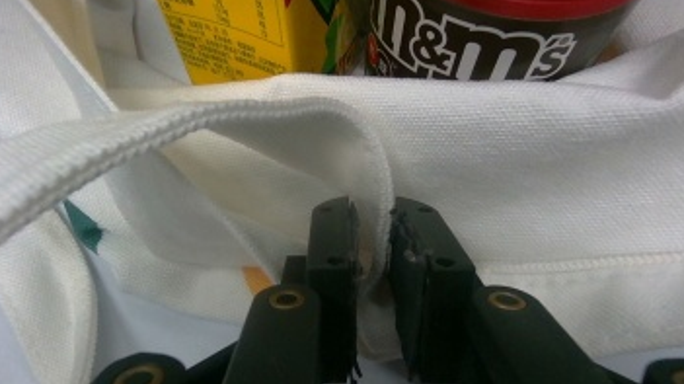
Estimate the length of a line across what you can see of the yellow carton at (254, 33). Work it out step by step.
Real span ≈ 5.4 cm
Edge pixels: (172, 33), (357, 33)
Apparent span = 357 − 172 = 185 px
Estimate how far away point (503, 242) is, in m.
0.099
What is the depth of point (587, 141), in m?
0.096
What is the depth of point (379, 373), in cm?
10.8
